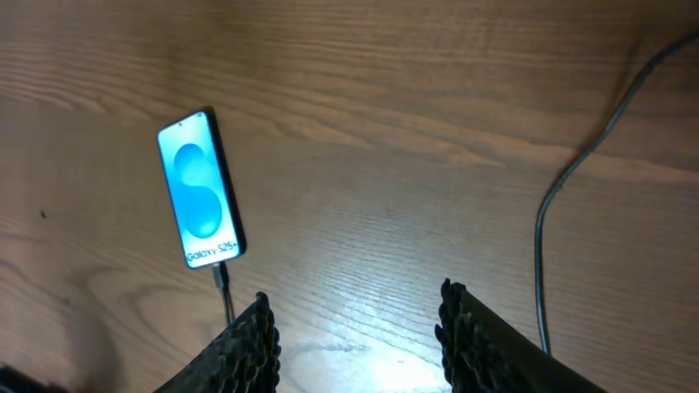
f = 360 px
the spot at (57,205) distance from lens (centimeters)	46.7
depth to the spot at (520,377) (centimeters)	5.8
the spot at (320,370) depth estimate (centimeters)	33.9
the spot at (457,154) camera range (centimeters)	29.1
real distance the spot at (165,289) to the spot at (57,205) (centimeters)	21.0
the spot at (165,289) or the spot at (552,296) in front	spot at (552,296)
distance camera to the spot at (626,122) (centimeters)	25.1
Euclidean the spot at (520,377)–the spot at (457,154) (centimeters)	24.9
